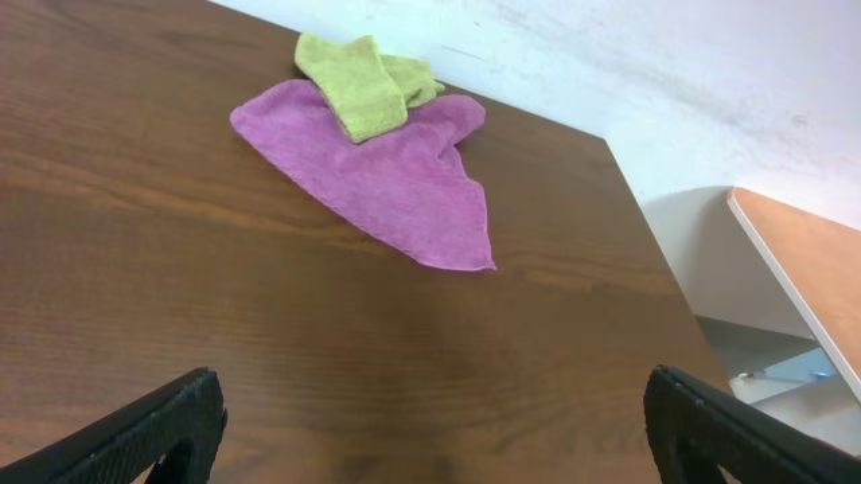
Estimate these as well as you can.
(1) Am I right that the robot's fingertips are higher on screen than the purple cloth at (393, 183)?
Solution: No.
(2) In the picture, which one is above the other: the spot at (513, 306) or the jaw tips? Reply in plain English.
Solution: In the picture, the spot at (513, 306) is above the jaw tips.
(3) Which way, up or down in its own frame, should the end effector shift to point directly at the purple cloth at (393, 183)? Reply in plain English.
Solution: Move down.
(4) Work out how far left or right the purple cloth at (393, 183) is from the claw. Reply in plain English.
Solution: Looks like 0.04 m to the left.
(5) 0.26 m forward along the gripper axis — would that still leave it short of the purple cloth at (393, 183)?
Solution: Yes.
